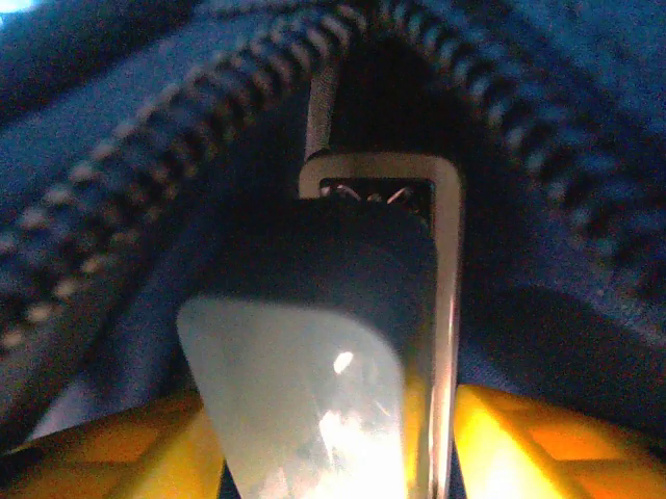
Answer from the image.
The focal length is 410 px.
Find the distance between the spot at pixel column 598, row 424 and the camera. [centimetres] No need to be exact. 7 centimetres.
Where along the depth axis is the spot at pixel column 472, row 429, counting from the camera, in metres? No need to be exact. 0.08 metres.
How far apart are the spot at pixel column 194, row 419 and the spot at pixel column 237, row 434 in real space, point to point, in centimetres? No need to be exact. 1 centimetre.
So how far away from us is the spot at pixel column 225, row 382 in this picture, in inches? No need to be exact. 3 inches.
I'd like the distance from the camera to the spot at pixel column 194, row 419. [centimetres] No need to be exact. 7 centimetres.
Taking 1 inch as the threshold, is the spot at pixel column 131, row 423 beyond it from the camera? Yep.
